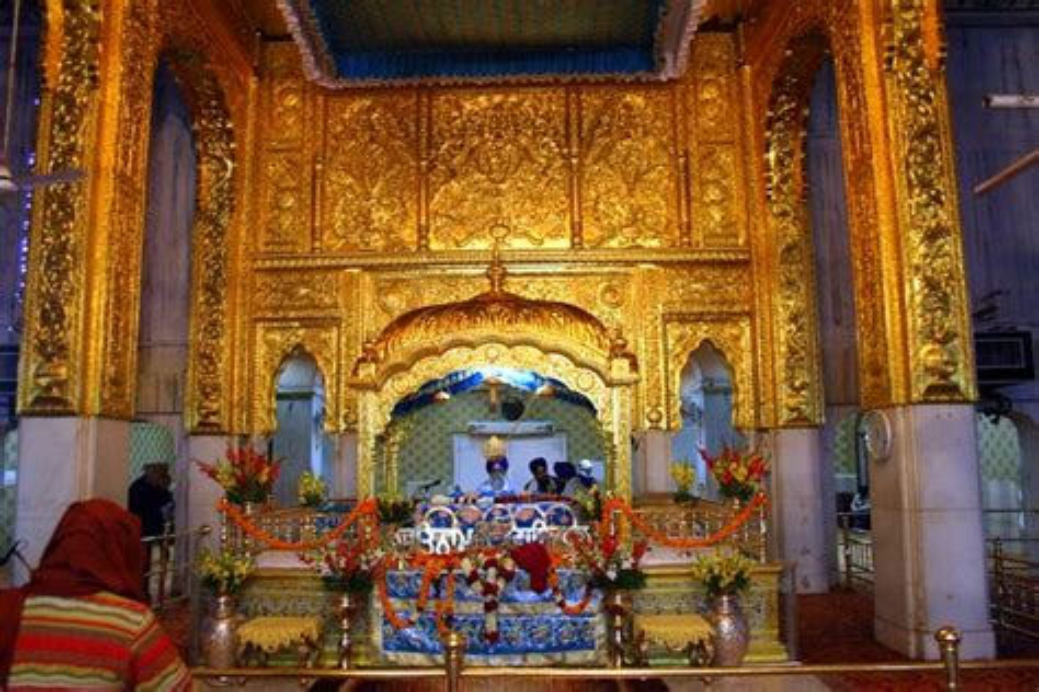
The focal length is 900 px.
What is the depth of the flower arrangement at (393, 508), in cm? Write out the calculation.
Opposite edges: (377, 510), (414, 510)
True size ≈ 31.3 cm
Size in the image = 414 - 377 = 37 px
Depth = focal length × true size / size in the image = 900 × 31.3 / 37 = 761.4 cm
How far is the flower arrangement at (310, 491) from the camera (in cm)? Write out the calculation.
Opposite edges: (310, 471), (310, 507)
True size ≈ 33.2 cm
Size in the image = 507 - 471 = 36 px
Depth = focal length × true size / size in the image = 900 × 33.2 / 36 = 830.0 cm
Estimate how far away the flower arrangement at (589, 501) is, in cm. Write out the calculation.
Opposite edges: (588, 487), (588, 523)
True size ≈ 31.5 cm
Size in the image = 523 - 487 = 36 px
Depth = focal length × true size / size in the image = 900 × 31.5 / 36 = 787.5 cm
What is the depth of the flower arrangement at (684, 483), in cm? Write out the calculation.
Opposite edges: (681, 460), (686, 502)
True size ≈ 37.5 cm
Size in the image = √((686 - 681)² + (502 - 460)²) = 42 px
Depth = focal length × true size / size in the image = 900 × 37.5 / 42 = 803.6 cm
